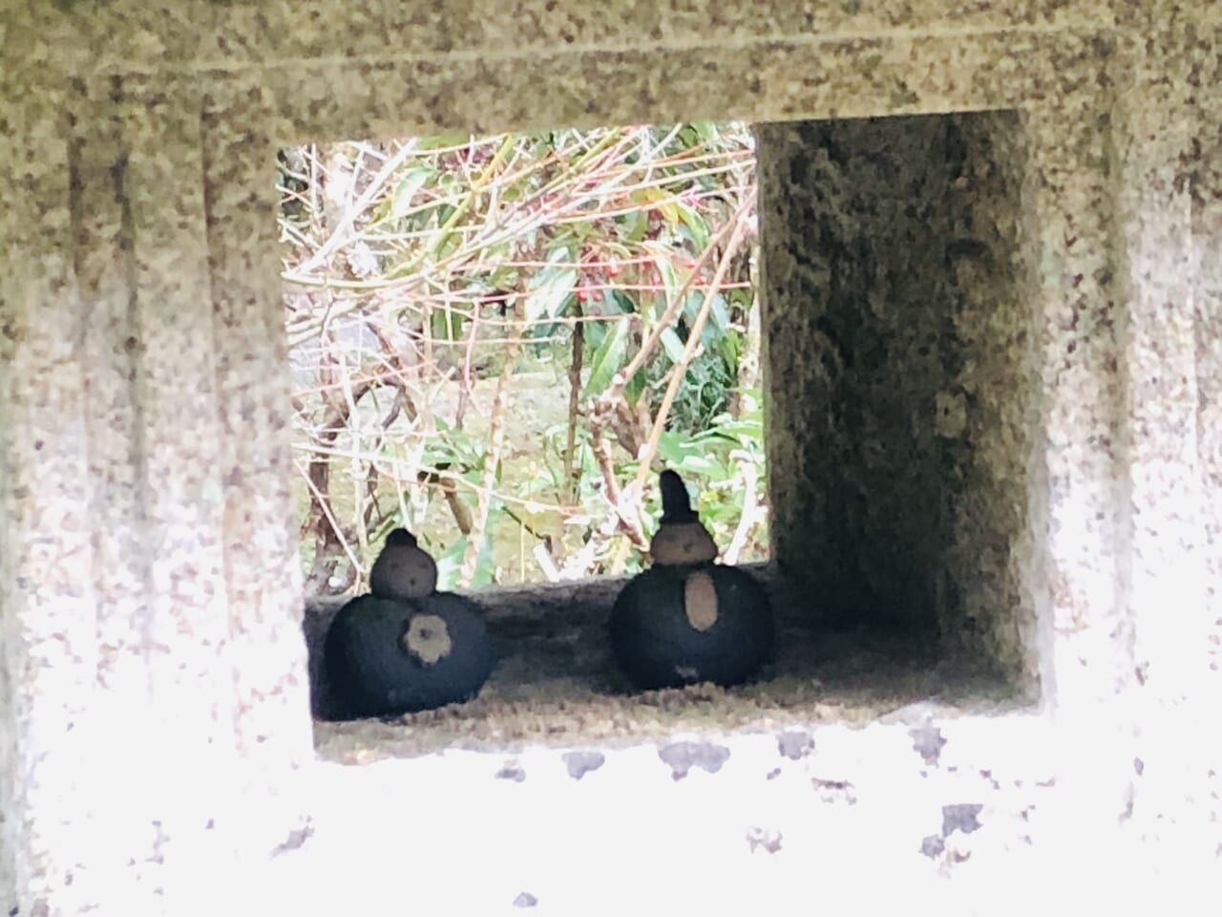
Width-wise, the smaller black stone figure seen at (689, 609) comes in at 4.6 cm.
